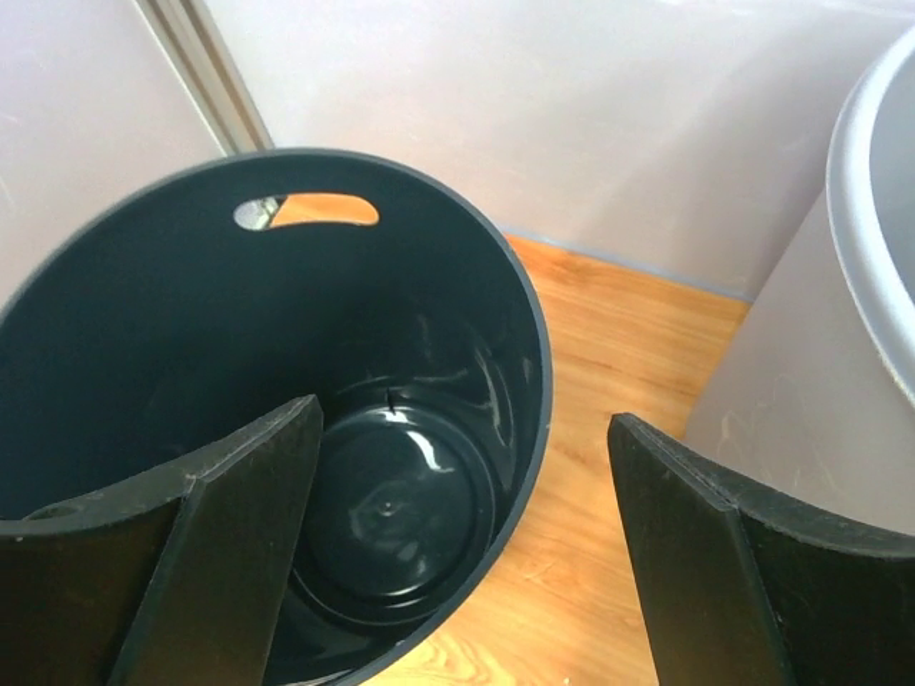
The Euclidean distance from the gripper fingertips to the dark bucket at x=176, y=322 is 6.9 inches.
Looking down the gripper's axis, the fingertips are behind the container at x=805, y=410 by 1.5 inches.
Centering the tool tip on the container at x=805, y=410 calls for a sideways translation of 5.1 inches to the right.
